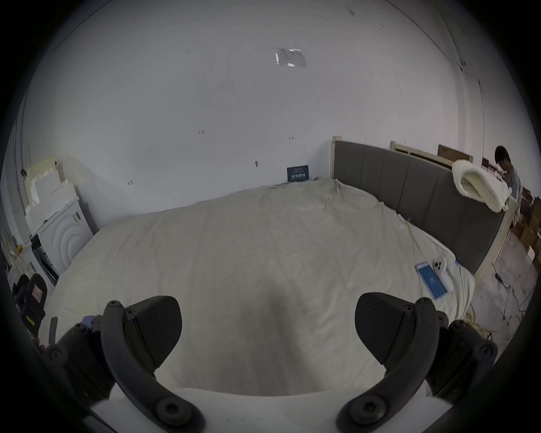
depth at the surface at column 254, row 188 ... 114.1 cm.
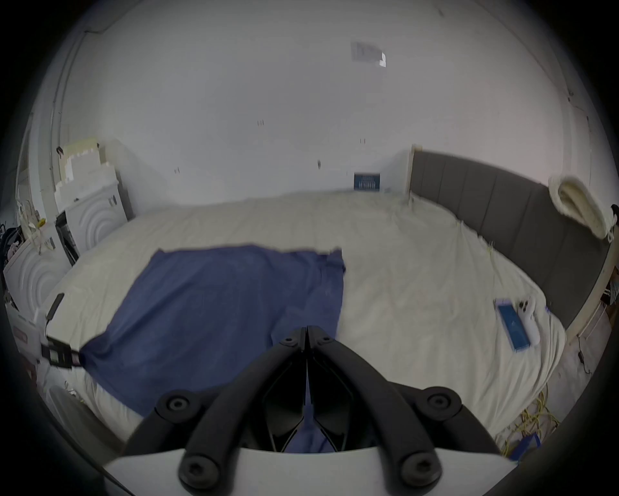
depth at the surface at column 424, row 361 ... 22.9 cm.
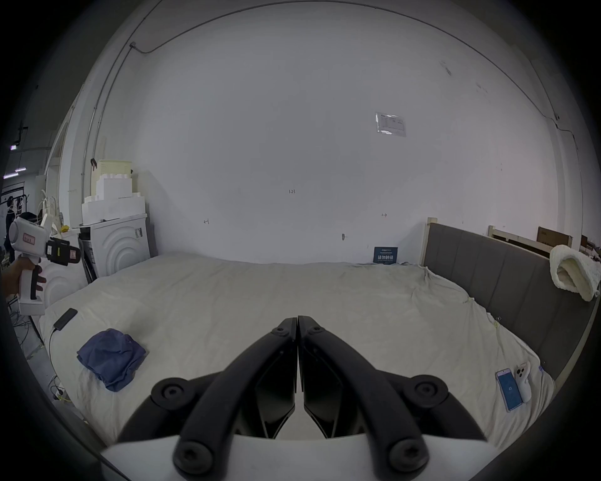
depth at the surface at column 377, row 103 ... 91.6 cm.
